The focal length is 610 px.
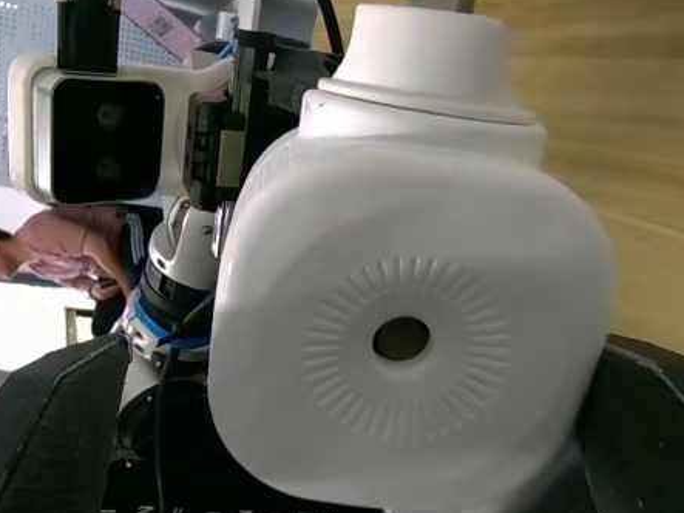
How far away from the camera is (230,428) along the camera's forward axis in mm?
94

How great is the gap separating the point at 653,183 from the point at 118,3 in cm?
27.4

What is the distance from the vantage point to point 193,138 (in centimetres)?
22.4

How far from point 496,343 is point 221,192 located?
158mm

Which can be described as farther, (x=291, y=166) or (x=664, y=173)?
(x=664, y=173)

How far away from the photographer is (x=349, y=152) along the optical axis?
8.1cm

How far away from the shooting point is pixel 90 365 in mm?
81

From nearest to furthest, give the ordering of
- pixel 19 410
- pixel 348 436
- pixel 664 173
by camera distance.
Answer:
pixel 19 410 → pixel 348 436 → pixel 664 173

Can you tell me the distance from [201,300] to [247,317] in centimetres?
30.3

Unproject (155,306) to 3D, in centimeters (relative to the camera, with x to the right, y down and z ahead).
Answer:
(-12.2, 3.3, 38.4)

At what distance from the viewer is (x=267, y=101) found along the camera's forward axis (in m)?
0.225

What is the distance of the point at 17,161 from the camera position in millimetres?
213

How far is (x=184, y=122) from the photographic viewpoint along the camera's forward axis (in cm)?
23.4

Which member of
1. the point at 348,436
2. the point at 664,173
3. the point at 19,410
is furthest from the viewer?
the point at 664,173

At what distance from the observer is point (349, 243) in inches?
3.21

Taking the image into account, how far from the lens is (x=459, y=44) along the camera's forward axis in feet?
0.284

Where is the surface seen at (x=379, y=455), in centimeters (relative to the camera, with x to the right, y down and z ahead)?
(0.6, 3.2, 9.8)

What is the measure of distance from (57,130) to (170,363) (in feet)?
0.743

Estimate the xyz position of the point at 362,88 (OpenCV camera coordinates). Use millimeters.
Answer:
(3, -25, 91)

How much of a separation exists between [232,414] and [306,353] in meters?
0.017

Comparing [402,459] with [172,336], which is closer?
[402,459]

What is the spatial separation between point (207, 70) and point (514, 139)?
0.623ft
